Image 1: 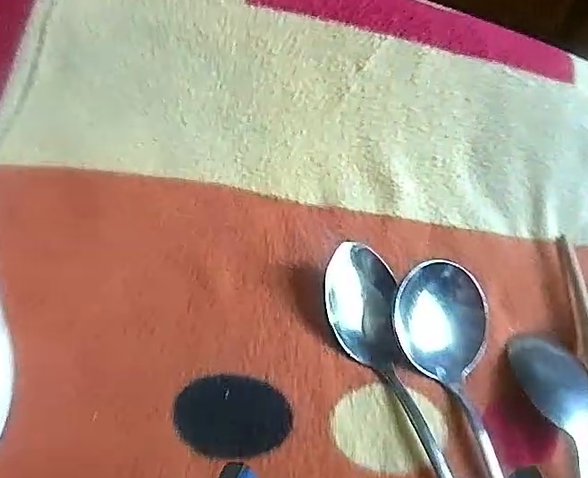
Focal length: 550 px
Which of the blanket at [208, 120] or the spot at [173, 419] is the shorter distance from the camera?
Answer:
spot at [173, 419]
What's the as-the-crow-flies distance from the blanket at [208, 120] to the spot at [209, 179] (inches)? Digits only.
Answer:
1.0
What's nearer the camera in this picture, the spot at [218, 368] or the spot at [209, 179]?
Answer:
spot at [218, 368]
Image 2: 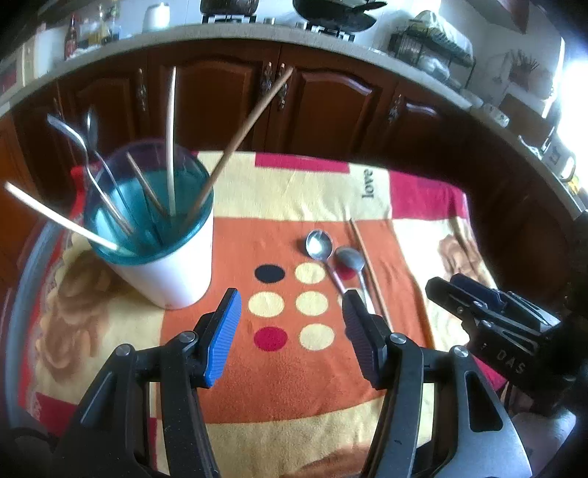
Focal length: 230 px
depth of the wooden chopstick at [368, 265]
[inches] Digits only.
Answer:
12.1
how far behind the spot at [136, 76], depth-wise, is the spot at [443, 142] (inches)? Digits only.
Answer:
13.1
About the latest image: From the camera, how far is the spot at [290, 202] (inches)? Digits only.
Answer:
13.5
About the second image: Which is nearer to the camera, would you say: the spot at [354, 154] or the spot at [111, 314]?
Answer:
spot at [111, 314]
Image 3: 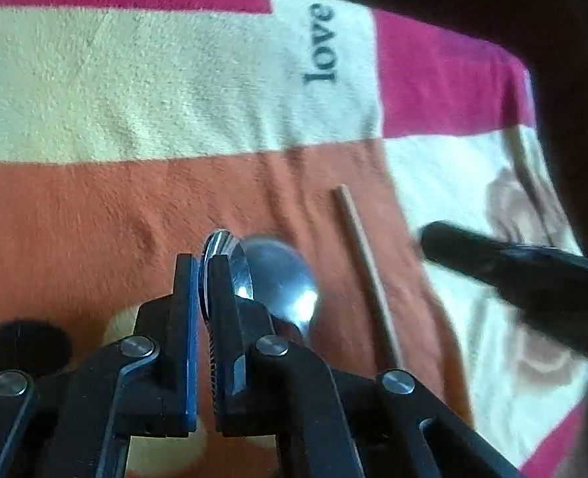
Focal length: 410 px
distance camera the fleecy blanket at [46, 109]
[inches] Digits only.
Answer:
6.4
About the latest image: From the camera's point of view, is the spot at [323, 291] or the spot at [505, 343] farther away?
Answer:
spot at [505, 343]
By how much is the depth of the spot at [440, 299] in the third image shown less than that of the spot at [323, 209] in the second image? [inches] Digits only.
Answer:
4.5
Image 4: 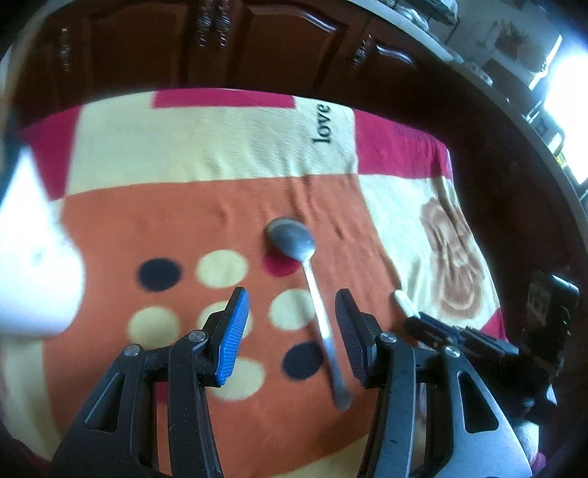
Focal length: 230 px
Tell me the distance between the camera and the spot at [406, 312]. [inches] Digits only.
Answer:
7.6
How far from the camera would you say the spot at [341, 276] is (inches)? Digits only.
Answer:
7.8
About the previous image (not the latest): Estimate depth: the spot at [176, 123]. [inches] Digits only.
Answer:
7.9
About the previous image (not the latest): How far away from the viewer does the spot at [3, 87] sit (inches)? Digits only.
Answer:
5.9
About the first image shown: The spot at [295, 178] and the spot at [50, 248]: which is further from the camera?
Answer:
spot at [295, 178]
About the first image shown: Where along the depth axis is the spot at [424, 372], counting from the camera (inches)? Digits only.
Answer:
7.1
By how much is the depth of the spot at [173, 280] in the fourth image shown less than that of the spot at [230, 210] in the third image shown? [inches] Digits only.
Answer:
2.0
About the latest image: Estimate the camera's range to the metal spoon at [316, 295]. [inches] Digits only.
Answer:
7.2
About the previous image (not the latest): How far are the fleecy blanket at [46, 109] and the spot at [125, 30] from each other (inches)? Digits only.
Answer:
2.3
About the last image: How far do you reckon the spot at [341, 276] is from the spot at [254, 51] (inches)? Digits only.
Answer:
23.3
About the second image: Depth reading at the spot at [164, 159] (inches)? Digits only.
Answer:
7.4
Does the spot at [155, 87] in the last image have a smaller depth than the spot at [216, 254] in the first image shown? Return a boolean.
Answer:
False
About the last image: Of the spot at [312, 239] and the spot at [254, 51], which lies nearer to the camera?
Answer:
spot at [312, 239]
